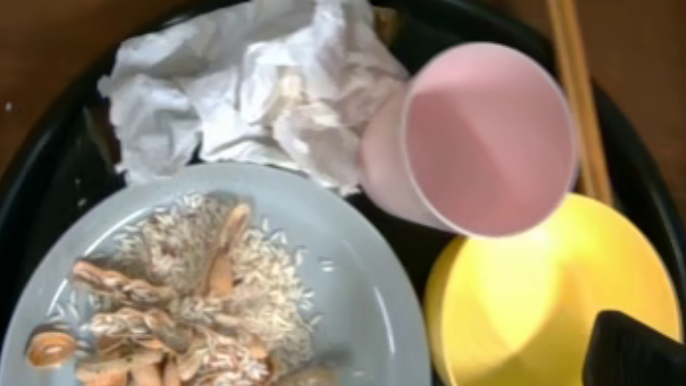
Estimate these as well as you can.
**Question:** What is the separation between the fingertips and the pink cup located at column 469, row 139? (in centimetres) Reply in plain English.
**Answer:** Around 23.6 cm to the pink cup located at column 469, row 139.

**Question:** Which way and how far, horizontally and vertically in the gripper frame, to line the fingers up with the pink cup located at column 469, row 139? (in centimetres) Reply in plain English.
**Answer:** The alignment correction needed for the pink cup located at column 469, row 139 in the tool frame is 9.2 cm to the right and 7.2 cm down.

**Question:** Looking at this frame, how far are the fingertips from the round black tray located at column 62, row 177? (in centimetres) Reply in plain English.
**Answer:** Approximately 22.0 cm.

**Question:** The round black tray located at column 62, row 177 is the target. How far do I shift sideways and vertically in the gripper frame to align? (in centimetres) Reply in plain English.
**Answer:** In the gripper frame, pointing the fingers straight at the round black tray located at column 62, row 177 calls for a shift of 9.9 cm to the left and 7.9 cm down.

